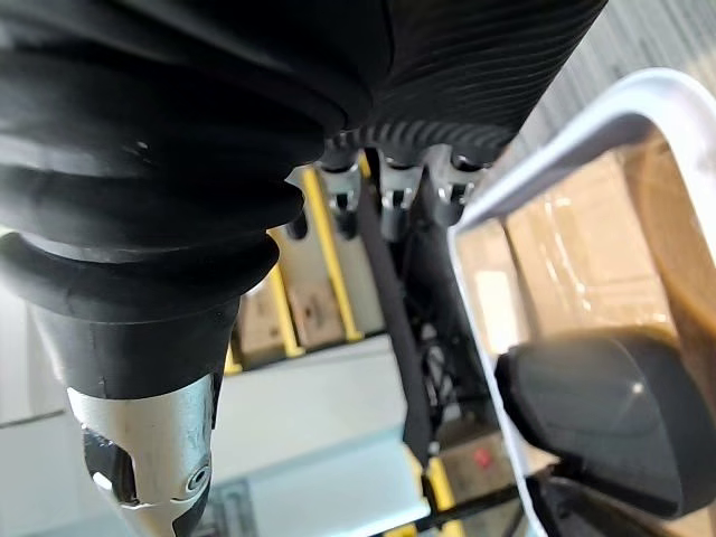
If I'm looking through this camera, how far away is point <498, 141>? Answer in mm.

Approximately 102 millimeters

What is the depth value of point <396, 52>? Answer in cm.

Approximately 6.3 centimeters

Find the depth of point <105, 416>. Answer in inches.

Approximately 2.6 inches

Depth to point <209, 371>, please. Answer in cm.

Approximately 7.4 centimeters

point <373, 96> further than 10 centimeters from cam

No

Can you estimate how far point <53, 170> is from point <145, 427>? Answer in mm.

Approximately 52 millimeters

